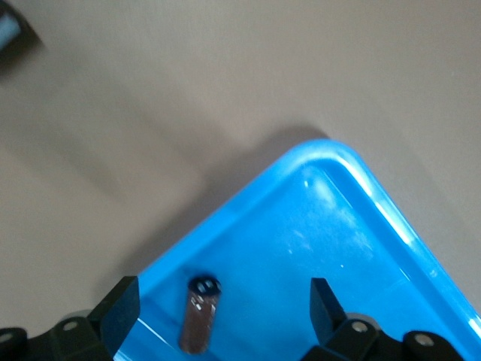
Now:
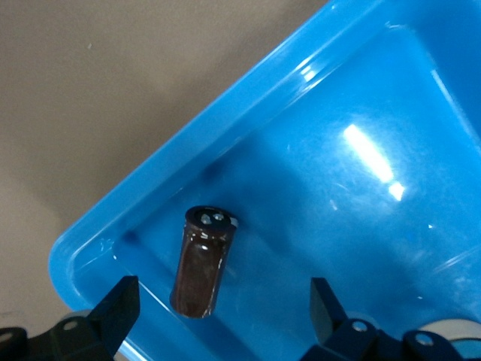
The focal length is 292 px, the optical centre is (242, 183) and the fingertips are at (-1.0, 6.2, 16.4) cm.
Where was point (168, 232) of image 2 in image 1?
[174, 296]
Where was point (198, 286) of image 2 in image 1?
[197, 333]
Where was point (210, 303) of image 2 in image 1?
[206, 343]
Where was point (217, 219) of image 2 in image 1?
[208, 286]
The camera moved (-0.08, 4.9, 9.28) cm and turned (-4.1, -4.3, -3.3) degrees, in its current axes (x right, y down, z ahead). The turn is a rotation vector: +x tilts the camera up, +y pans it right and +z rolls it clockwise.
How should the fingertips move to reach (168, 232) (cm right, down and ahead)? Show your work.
In image 1: (174, 296)
Lens distortion: small
With the camera's turn undone = (174, 296) rotated by (4.1, 4.3, 3.3) degrees = (193, 268)
Parallax in y = 268 − 232 = 36 px
Pixels from centre = 268 − 183 = 85 px
Depth = (focal length × move down − pixels from centre × move ahead) ÷ parallax = (292 × 4.9 − 85 × 9.28) ÷ 36 = (1430.8 − 788.8) ÷ 36 = 642 ÷ 36 = 17.8 cm
Right of the camera = (x − centre x) × depth ÷ focal length = (168 − 242) × 17.8 ÷ 292 = -4.5 cm
Down from the camera = (y − centre y) × depth ÷ focal length = (232 − 183) × 17.8 ÷ 292 = 3.0 cm
Offset = (right, down, depth) − fingertips = (-4.5, 3.0, 17.8) − (-1.0, 6.2, 16.4) = (-3.5, -3.2, 1.4) cm
Would the fingertips close on that exact spot? no
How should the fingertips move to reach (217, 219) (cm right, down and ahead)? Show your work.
In image 1: (208, 286)
Lens distortion: small
With the camera's turn undone = (208, 286) rotated by (4.1, 4.3, 3.3) degrees = (225, 261)
Parallax in y = 261 − 219 = 42 px
Pixels from centre = 261 − 183 = 78 px
Depth = (focal length × move down − pixels from centre × move ahead) ÷ parallax = (292 × 4.9 − 78 × 9.28) ÷ 42 = (1430.8 − 723.84) ÷ 42 = 706.96 ÷ 42 = 16.8 cm
Right of the camera = (x − centre x) × depth ÷ focal length = (217 − 242) × 16.8 ÷ 292 = -1.4 cm
Down from the camera = (y − centre y) × depth ÷ focal length = (219 − 183) × 16.8 ÷ 292 = 2.1 cm
Offset = (right, down, depth) − fingertips = (-1.4, 2.1, 16.8) − (-1.0, 6.2, 16.4) = (-0.4, -4.1, 0.4) cm
Would the fingertips close on that exact spot? no
